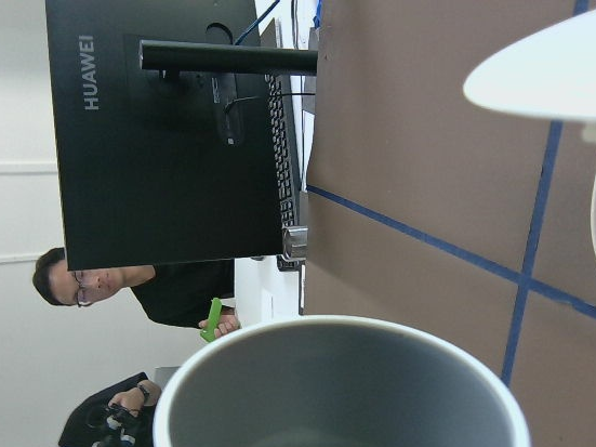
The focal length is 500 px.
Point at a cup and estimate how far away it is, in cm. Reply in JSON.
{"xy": [339, 417], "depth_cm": 15.9}
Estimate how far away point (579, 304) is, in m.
0.364
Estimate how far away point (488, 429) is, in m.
0.127
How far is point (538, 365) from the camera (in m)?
0.402
